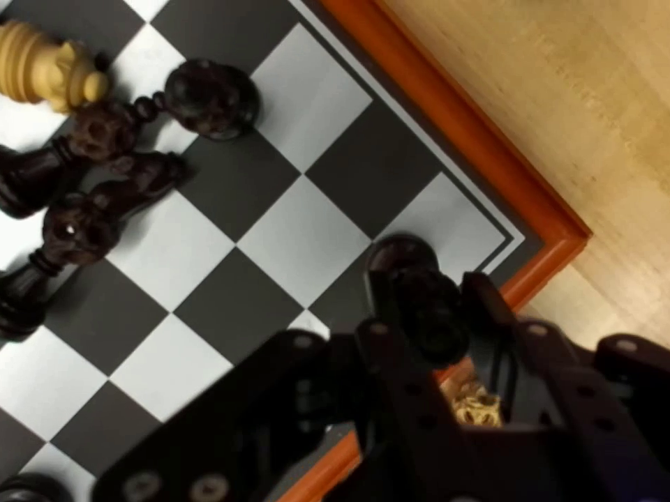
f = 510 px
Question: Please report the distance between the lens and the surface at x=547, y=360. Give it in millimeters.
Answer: Depth: 112 mm.

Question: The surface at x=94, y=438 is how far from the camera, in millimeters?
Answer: Around 226 mm.

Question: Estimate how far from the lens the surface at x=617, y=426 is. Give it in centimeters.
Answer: That's 8.7 cm.

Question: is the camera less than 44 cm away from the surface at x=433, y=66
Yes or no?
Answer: Yes

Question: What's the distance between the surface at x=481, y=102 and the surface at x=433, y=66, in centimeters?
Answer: Around 3.1 cm, point to point.

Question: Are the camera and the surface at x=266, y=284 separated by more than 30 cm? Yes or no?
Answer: No

